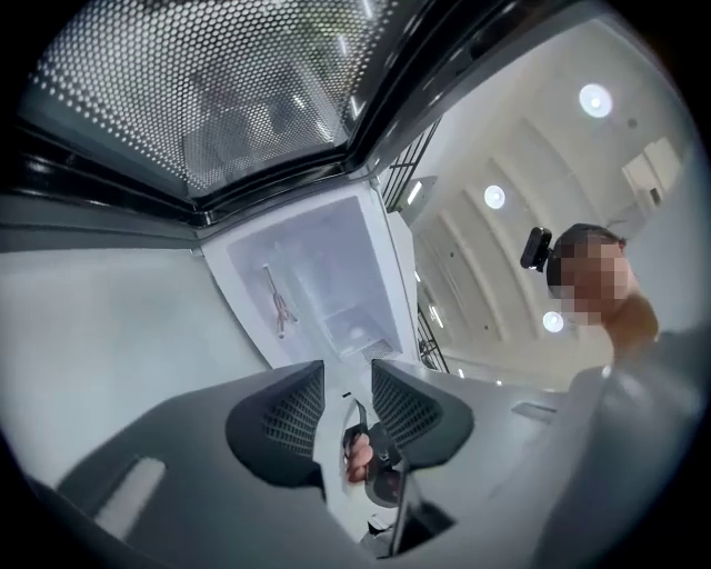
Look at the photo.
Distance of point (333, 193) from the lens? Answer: 19.0 centimeters
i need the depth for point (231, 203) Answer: 12.6 centimeters
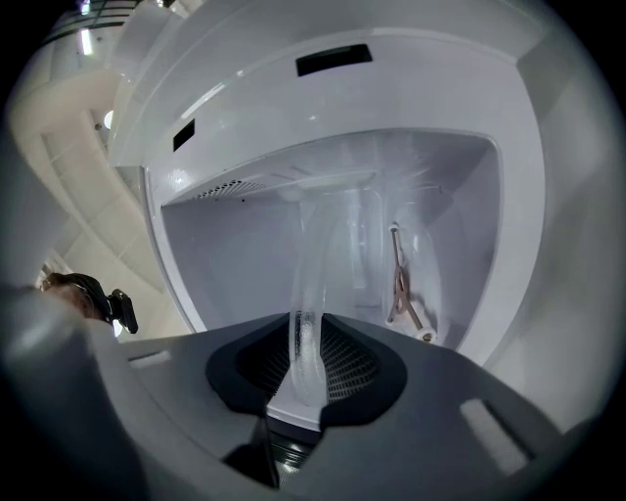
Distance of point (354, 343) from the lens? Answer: 6.8 centimeters
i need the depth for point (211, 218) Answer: 11.1 centimeters
